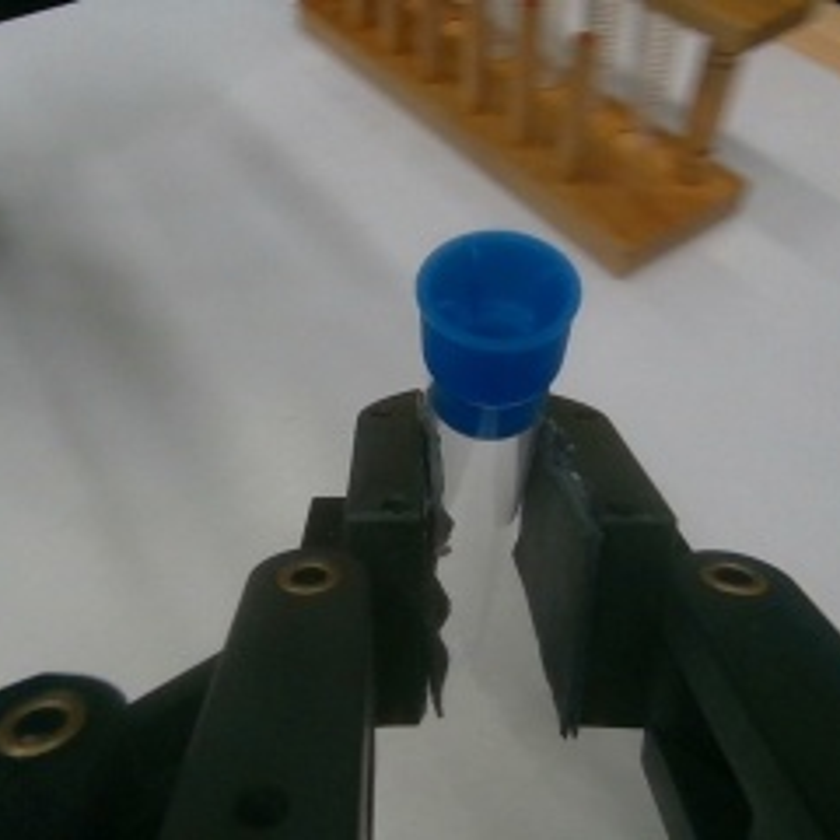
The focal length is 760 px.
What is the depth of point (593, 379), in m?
0.257
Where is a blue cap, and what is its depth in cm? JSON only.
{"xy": [498, 281], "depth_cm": 6.8}
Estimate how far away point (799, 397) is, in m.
0.250
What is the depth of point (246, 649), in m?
0.062
